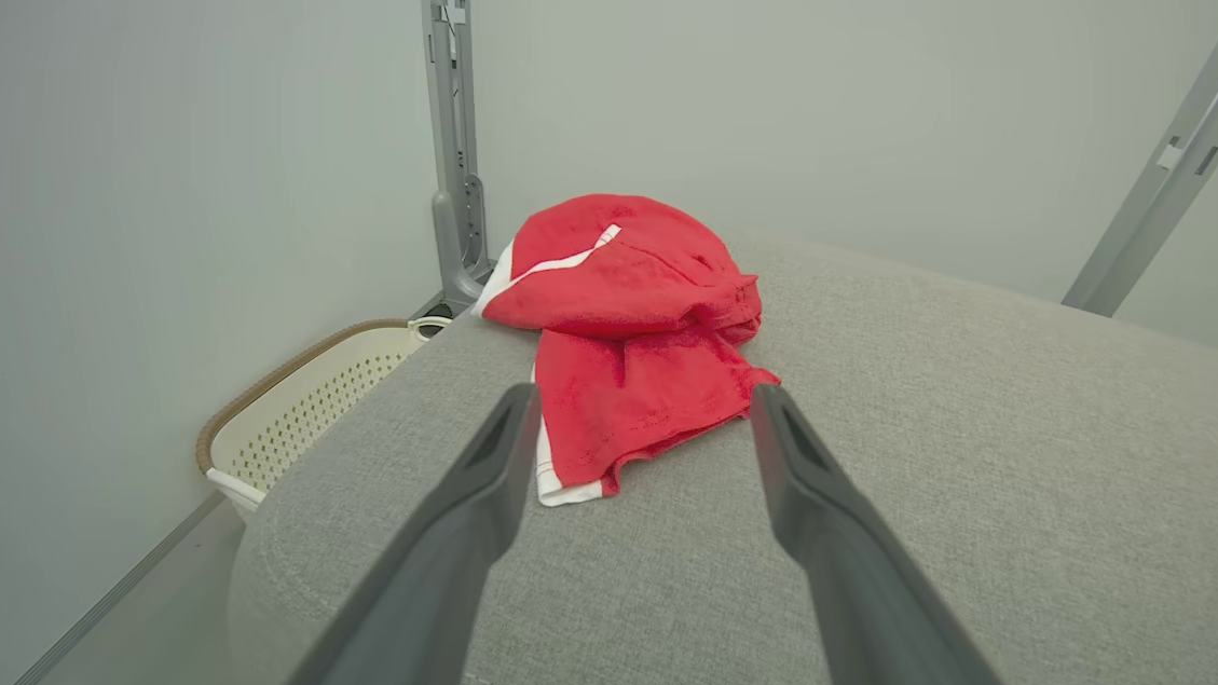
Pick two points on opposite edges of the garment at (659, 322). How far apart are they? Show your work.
Real size ~ 13.7 cm
Edges: (534, 367), (755, 288)
Apparent size = sqrt((755 - 534)**2 + (367 - 288)**2) = 235 px
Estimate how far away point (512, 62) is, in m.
0.813
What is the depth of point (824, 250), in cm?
51.1
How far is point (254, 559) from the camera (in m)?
0.244
